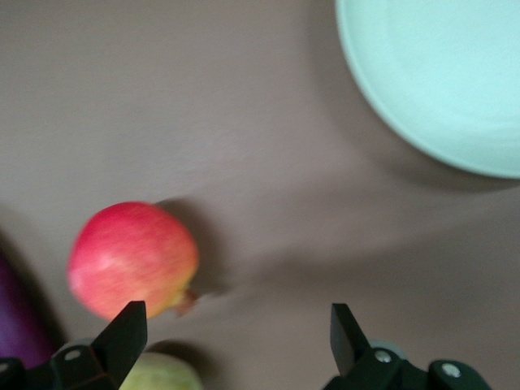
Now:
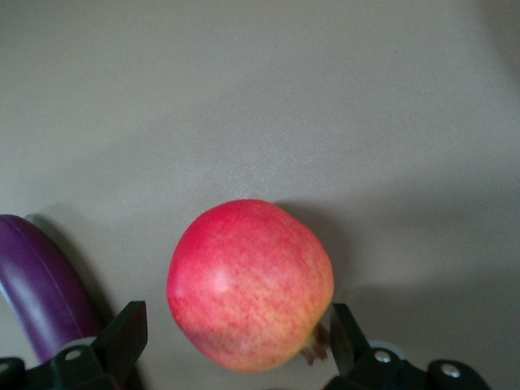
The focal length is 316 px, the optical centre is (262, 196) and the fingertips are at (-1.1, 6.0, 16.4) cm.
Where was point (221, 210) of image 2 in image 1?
[107, 212]
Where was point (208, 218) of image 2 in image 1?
[97, 218]
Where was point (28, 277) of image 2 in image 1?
out of view
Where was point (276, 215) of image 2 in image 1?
[147, 215]
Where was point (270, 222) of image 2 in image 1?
[141, 220]
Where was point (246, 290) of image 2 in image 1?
[120, 267]
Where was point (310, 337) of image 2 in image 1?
[176, 297]
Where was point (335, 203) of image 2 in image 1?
[207, 202]
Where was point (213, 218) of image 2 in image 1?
[99, 217]
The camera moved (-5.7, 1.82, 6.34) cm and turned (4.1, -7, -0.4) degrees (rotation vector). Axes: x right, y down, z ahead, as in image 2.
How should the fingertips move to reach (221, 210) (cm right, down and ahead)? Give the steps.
Match in image 1: (107, 212)
Lens distortion: small
Without the rotation = (107, 212) rotated by (-4.1, 7, 0.4) degrees = (151, 233)
Parallax in x = 151 − 221 = -70 px
Pixels from centre = 151 − 262 = -111 px
Depth = (focal length × move right − pixels from centre × move ahead) ÷ parallax = (316 × (-5.7) − (-111) × 6.34) ÷ (-70) = (-1801.2 − (-703.74)) ÷ (-70) = -1097.46 ÷ (-70) = 15.7 cm
Right of the camera = (x − centre x) × depth ÷ focal length = (221 − 262) × 15.7 ÷ 316 = -2.0 cm
Down from the camera = (y − centre y) × depth ÷ focal length = (210 − 196) × 15.7 ÷ 316 = 0.7 cm
Offset = (right, down, depth) − fingertips = (-2.0, 0.7, 15.7) − (-1.1, 6.0, 16.4) = (-0.9, -5.3, -0.7) cm
Between the fingers? no
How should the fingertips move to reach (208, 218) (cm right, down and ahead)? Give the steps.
Match in image 1: (97, 218)
Lens distortion: small
Without the rotation = (97, 218) rotated by (-4.1, 7, 0.4) degrees = (142, 238)
Parallax in x = 142 − 208 = -66 px
Pixels from centre = 142 − 262 = -120 px
Depth = (focal length × move right − pixels from centre × move ahead) ÷ parallax = (316 × (-5.7) − (-120) × 6.34) ÷ (-66) = (-1801.2 − (-760.8)) ÷ (-66) = -1040.4 ÷ (-66) = 15.8 cm
Right of the camera = (x − centre x) × depth ÷ focal length = (208 − 262) × 15.8 ÷ 316 = -2.7 cm
Down from the camera = (y − centre y) × depth ÷ focal length = (218 − 196) × 15.8 ÷ 316 = 1.1 cm
Offset = (right, down, depth) − fingertips = (-2.7, 1.1, 15.8) − (-1.1, 6.0, 16.4) = (-1.6, -4.9, -0.6) cm
Between the fingers? no
